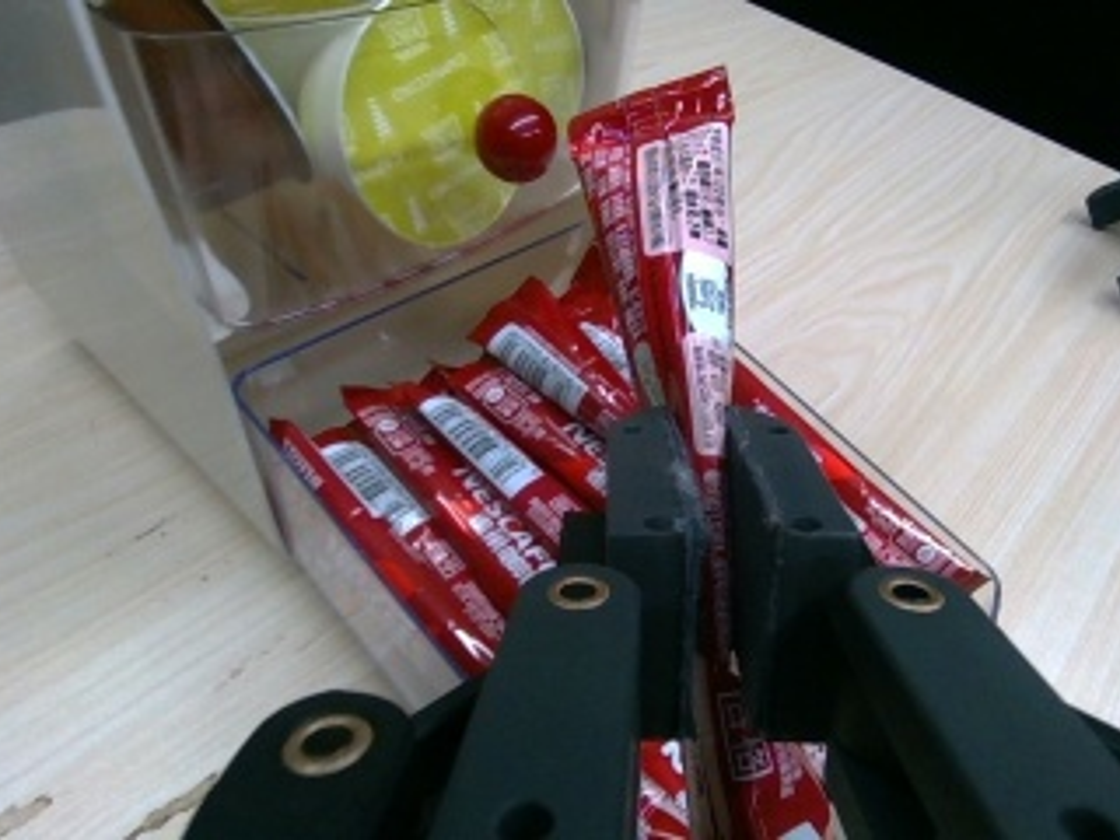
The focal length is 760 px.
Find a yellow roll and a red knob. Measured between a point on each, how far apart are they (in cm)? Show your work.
Yellow roll: pixel (432, 106), depth: about 16.3 cm
Red knob: pixel (512, 134), depth: about 15.2 cm
Difference in the image plane: about 2.2 cm
Depth difference = 16.3 - 15.2 = 1.1 cm
Straight-line distance = sqrt(difference in the image plane^2 + depth difference^2) = sqrt(2.2^2 + 1.1^2) = 2.5 cm
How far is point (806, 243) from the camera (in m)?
0.398
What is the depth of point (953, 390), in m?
0.338
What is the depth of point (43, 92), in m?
0.139
